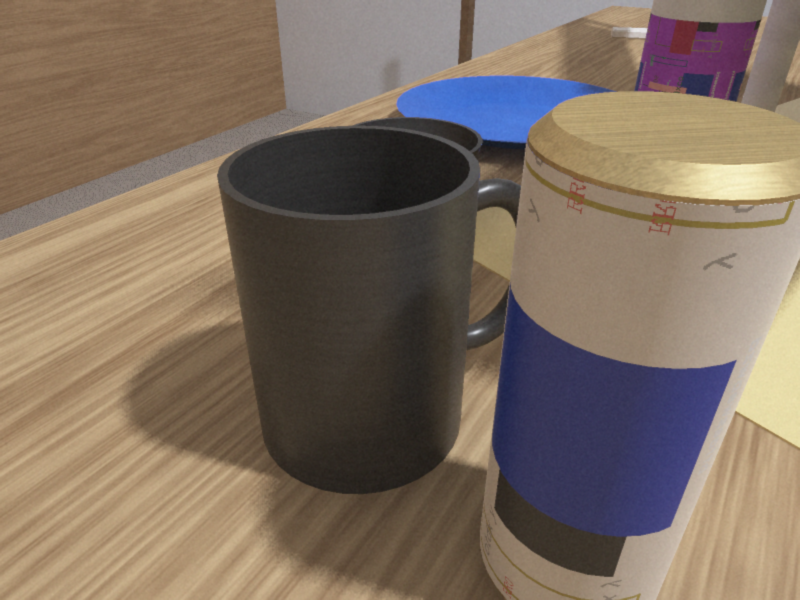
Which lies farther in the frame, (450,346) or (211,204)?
(211,204)

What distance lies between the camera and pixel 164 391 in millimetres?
246

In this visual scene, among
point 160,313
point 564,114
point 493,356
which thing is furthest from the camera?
point 160,313

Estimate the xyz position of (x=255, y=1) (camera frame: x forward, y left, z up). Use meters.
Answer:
(3.294, 0.802, 1.657)

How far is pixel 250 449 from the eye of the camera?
0.220m

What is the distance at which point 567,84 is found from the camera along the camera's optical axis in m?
0.614

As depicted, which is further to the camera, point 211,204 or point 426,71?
point 426,71

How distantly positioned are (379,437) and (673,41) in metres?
0.295

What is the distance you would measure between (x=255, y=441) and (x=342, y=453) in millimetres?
47

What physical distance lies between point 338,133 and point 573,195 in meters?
0.127

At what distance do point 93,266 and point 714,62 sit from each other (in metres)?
0.370

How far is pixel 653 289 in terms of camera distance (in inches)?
3.94

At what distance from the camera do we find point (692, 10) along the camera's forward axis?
0.328 m

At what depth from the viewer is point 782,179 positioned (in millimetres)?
91

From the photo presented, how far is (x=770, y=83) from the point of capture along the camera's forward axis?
1.543 ft

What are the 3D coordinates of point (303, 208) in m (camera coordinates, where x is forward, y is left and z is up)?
(0.219, 0.036, 0.034)

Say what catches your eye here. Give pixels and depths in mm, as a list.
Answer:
- can (630, 331): 105 mm

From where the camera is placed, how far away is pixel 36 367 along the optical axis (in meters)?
0.259
